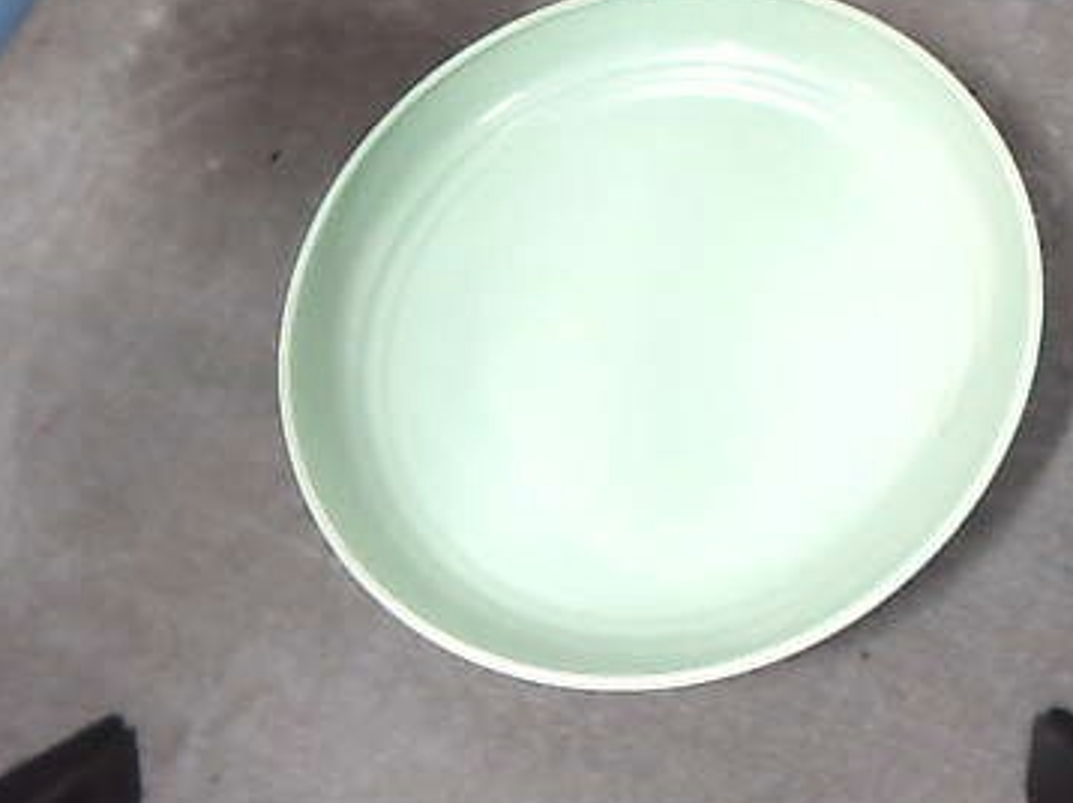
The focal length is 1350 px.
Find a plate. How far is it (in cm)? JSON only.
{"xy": [663, 319], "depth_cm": 36.9}
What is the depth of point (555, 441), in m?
0.365
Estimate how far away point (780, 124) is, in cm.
37.8
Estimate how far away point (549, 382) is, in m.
0.371
